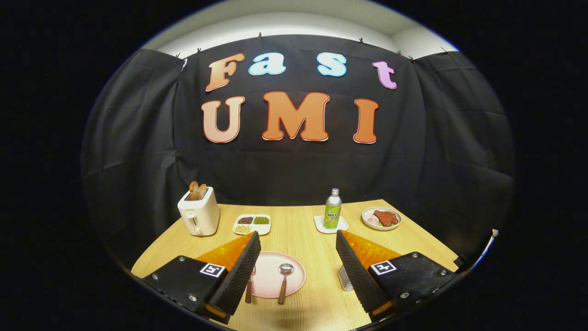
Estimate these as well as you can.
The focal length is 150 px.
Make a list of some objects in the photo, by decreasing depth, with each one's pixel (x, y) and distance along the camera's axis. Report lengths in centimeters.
1. colorful letter sign: [364, 134]; 74.9 cm
2. colorful letter sign: [311, 111]; 71.3 cm
3. colorful letter sign: [210, 109]; 70.7 cm
4. colorful letter sign: [271, 63]; 62.8 cm
5. green bottle: [334, 203]; 51.6 cm
6. white toaster: [201, 218]; 43.6 cm
7. metal spoon: [285, 269]; 33.9 cm
8. pink plate: [267, 280]; 29.5 cm

